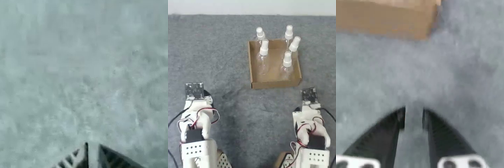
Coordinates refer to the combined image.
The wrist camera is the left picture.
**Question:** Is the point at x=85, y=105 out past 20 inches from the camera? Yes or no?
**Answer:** No

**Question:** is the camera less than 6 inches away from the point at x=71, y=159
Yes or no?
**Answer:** Yes

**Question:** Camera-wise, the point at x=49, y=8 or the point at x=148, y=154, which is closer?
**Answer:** The point at x=148, y=154

